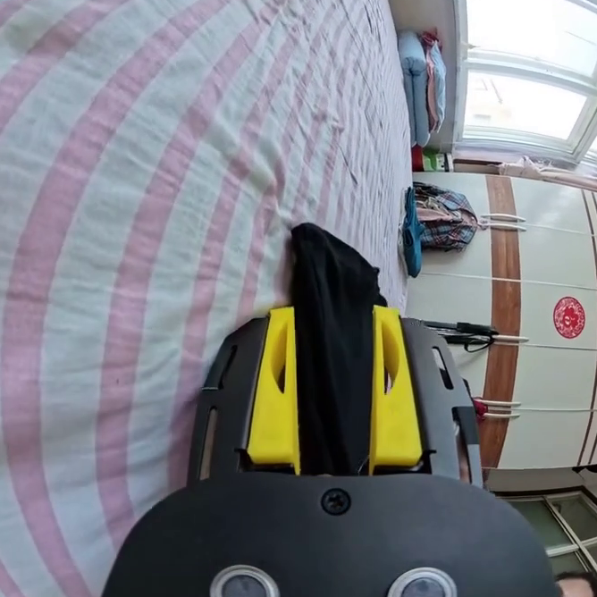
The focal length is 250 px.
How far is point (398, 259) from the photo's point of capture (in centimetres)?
110.3

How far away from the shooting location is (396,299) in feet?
3.393

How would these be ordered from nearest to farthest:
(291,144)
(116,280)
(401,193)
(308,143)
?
(116,280) → (291,144) → (308,143) → (401,193)

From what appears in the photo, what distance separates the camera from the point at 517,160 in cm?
200.8

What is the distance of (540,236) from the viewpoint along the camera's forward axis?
5.661 ft

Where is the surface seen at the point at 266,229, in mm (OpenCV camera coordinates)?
(-26, -56, 199)

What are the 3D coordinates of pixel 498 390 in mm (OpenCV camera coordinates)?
(1768, 819, 1695)

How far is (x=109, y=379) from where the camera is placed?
9.2cm

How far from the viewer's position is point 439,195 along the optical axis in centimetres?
204.6

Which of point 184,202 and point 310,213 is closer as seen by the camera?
point 184,202

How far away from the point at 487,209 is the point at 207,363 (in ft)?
9.433

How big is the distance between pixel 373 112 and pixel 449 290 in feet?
6.657

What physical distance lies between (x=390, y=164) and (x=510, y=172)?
101.14 inches

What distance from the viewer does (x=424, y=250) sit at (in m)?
2.232

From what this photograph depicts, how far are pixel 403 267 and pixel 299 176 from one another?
118.9 cm

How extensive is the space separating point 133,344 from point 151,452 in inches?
2.42

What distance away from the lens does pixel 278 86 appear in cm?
18.3

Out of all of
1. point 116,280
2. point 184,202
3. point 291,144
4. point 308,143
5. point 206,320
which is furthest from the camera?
point 308,143

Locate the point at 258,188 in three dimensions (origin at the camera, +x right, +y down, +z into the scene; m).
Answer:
(-0.032, -0.084, 0.182)

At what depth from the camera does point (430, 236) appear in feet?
6.629

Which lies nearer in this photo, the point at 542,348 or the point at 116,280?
the point at 116,280

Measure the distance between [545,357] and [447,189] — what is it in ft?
6.494

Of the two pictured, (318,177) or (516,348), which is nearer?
(318,177)
